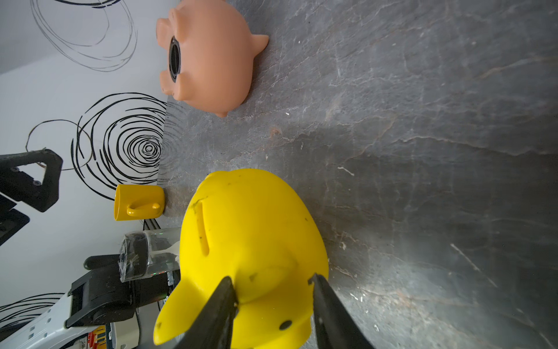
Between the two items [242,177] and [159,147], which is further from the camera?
[159,147]

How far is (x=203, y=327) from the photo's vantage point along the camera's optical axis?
0.064m

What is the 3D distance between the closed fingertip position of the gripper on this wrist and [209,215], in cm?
5.0

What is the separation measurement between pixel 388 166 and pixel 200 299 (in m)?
0.143

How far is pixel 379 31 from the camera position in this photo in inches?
5.95

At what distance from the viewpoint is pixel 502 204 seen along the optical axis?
0.101 m

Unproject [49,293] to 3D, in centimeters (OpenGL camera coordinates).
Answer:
(-61.9, -30.9, -54.0)

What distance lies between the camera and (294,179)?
8.00 inches

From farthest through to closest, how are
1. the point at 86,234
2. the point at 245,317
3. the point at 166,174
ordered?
the point at 86,234, the point at 166,174, the point at 245,317

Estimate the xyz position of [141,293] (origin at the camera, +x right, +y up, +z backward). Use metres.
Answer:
(-0.248, -0.211, -0.369)

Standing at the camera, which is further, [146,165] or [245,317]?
[146,165]

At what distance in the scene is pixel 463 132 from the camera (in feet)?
0.373

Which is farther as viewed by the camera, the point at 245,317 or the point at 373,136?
the point at 373,136

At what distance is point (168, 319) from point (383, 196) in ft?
0.489

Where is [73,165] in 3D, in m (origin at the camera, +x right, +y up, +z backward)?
(-0.530, 0.019, -0.518)

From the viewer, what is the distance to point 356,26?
16.5cm

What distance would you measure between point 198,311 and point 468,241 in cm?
15.0

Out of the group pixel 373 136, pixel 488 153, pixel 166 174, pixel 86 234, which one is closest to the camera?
pixel 488 153

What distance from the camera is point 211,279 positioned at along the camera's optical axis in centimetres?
9.8

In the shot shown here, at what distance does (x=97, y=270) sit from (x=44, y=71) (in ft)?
1.507

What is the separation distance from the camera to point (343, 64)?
17.2 centimetres

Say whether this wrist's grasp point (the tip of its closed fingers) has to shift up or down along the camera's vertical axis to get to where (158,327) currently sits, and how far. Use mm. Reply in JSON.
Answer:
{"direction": "down", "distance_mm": 20}

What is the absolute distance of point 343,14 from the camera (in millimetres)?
174

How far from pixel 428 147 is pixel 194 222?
152 mm

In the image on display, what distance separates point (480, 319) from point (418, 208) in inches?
2.30

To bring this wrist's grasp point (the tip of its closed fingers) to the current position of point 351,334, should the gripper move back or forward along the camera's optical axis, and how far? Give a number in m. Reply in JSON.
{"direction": "back", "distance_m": 0.035}

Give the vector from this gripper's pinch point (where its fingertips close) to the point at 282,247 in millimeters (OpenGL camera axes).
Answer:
(4, 16, -4)
